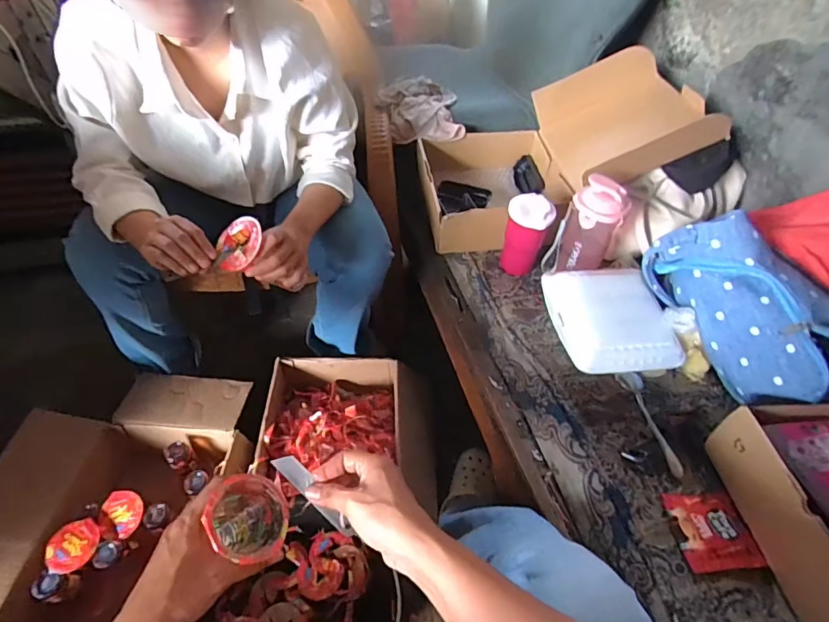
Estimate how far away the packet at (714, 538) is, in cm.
56.0
